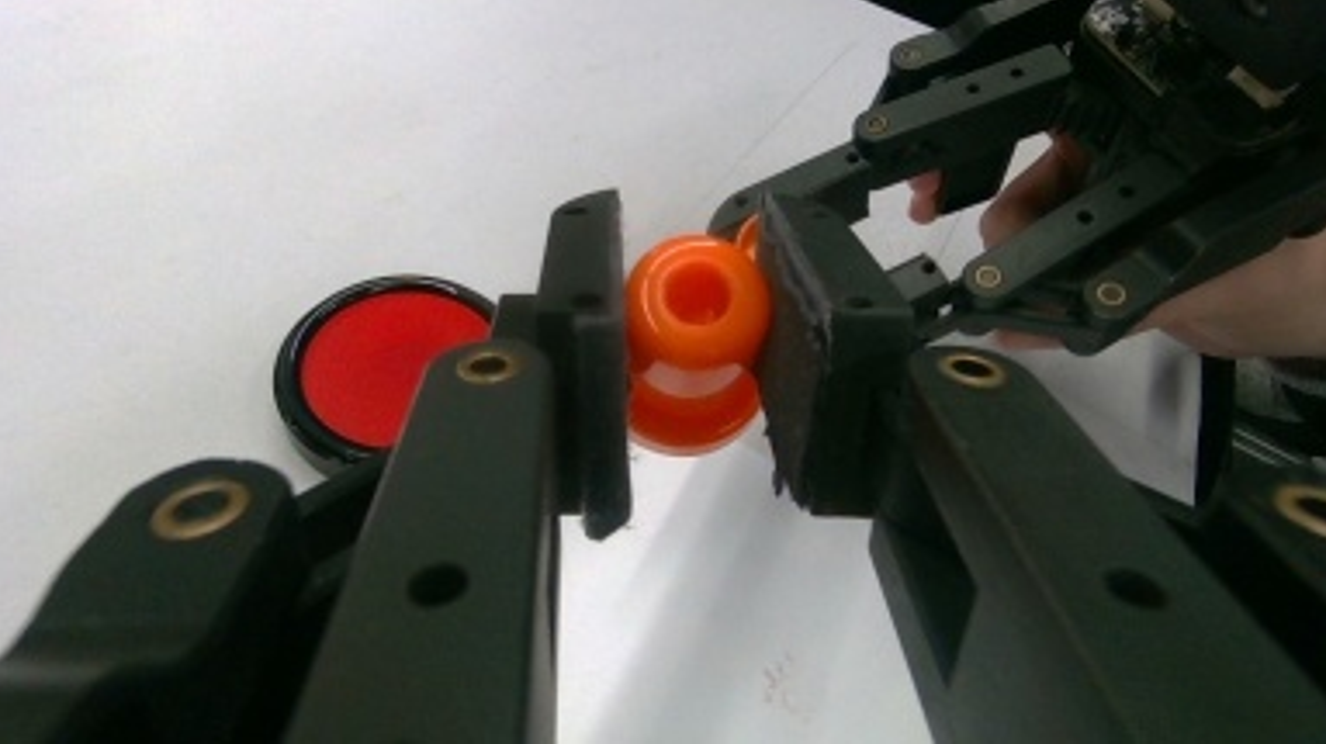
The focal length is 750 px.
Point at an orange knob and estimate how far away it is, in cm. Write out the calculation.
Pixel: (694, 285)
Edges: (697, 237), (697, 451)
Size in pixels = 451 − 237 = 214 px
Physical size ≈ 3.0 cm
Distance = focal length × physical size / size in pixels = 750 × 3.0 / 214 = 10.5 cm
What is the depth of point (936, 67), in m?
0.179
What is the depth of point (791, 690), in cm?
18.4
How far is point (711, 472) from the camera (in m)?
0.220
